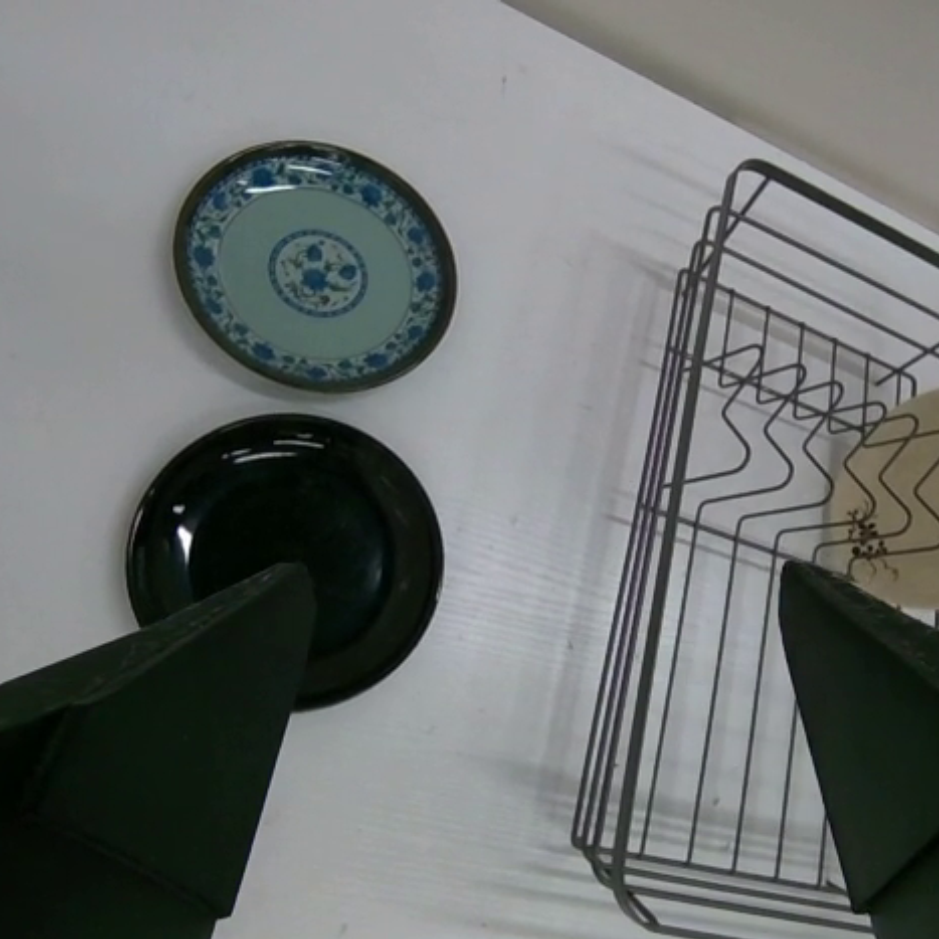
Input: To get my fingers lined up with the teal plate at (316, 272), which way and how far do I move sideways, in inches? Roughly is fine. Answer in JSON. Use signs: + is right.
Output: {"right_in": -5}
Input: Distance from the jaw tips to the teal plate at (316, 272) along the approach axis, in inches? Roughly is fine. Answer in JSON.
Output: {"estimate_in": 12}
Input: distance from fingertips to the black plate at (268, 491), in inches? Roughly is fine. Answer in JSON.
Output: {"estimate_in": 12}
